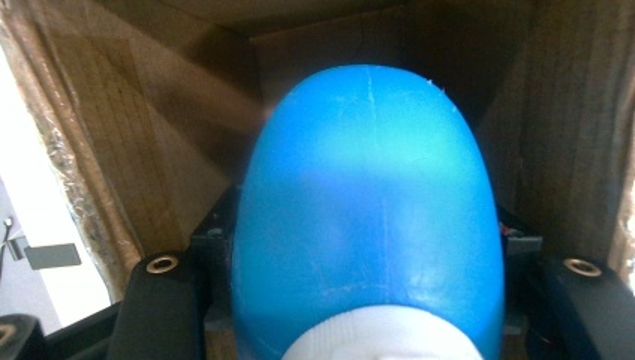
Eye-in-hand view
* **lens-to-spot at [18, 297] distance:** 31 centimeters.
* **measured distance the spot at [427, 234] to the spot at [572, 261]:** 3 centimeters.
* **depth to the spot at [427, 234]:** 7 centimeters.
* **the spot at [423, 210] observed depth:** 7 centimeters.
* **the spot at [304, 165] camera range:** 7 centimeters.
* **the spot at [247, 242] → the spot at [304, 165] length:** 2 centimeters.
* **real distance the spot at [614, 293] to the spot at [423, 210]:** 4 centimeters.
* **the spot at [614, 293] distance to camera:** 6 centimeters.
